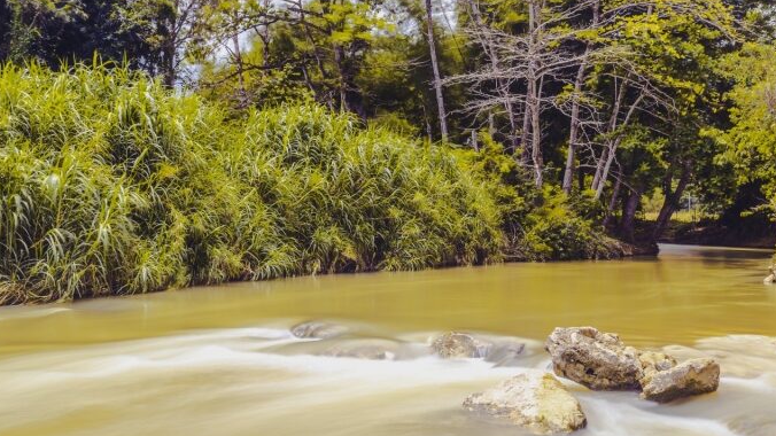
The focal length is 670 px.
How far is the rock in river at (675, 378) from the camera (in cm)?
294.3
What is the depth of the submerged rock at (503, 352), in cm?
394.9
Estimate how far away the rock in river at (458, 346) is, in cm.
405.9
